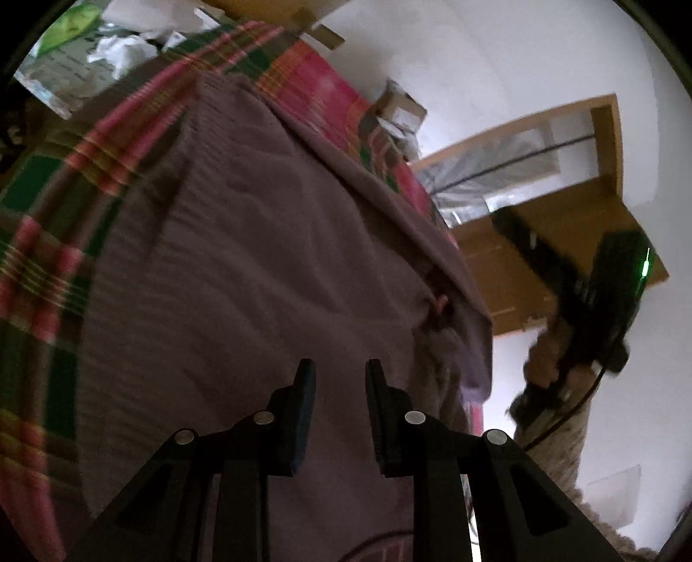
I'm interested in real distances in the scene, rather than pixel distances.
Measured point to point, the point at [484, 276] and the point at [507, 259] are twenty-one centimetres apart.
The camera sees the point at [546, 164] at a depth of one hundred thirty-eight centimetres.
Taking depth into account, the point at [249, 366] and the point at [454, 273] are twenty-six centimetres apart.
From the camera's viewpoint, the farther of the point at [454, 273] and the point at [484, 276] is the point at [484, 276].
Between the point at [535, 299] and the point at [249, 366], the one that comes first in depth is the point at [249, 366].
The Euclidean distance from the point at [514, 380] to the point at [546, 164] measures one hundred fifty-seven centimetres.
